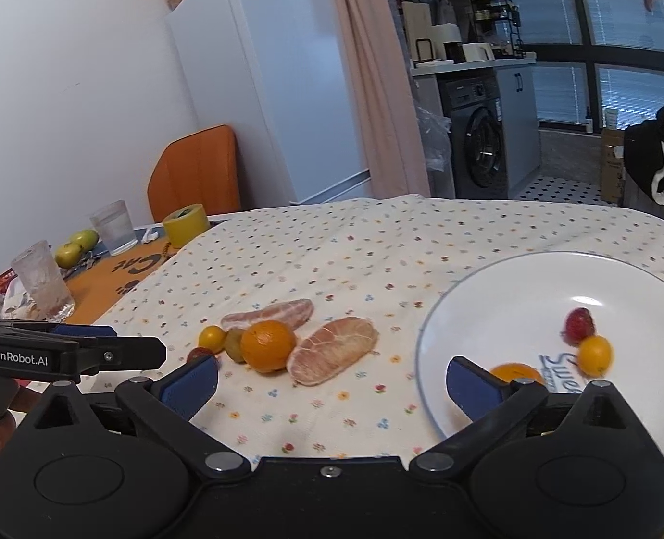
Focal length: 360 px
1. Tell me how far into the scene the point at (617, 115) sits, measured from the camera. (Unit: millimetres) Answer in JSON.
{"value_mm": 1722}
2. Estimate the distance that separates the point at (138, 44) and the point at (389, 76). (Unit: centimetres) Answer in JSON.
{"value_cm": 100.2}
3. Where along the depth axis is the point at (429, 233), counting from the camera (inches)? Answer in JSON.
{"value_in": 16.2}
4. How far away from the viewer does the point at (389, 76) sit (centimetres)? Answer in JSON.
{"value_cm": 113.6}
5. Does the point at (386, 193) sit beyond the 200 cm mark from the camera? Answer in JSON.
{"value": false}
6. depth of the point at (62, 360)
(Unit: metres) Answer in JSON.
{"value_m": 0.137}
